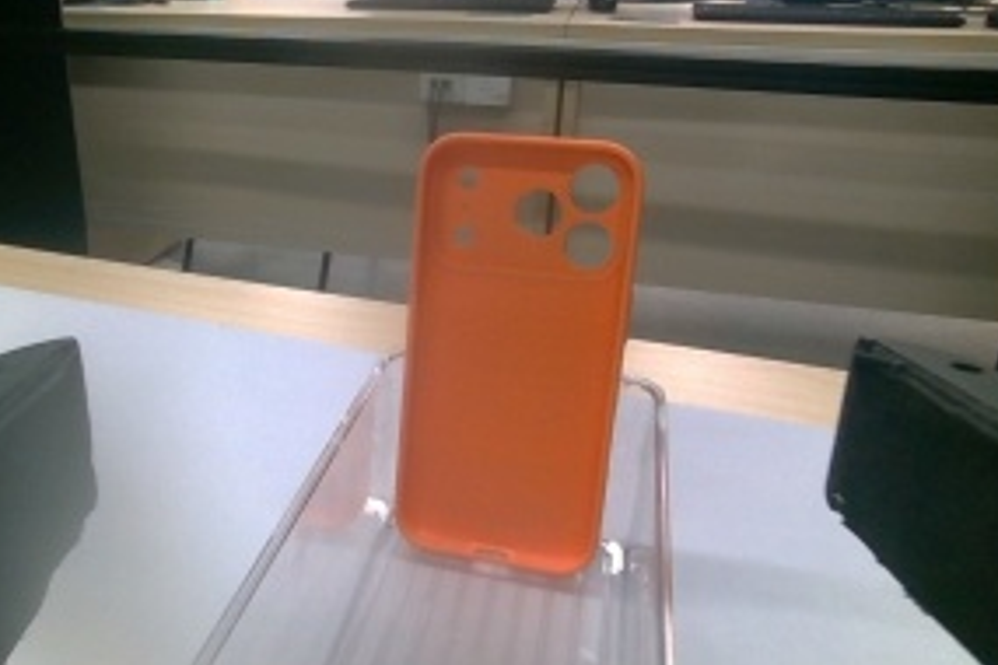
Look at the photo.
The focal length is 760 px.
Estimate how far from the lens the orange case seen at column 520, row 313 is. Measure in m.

0.268

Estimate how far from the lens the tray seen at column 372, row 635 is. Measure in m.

0.253

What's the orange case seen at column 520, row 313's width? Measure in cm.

7.4

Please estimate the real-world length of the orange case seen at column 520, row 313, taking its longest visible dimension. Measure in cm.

15.3

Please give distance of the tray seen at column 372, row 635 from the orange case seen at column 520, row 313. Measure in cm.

12.0

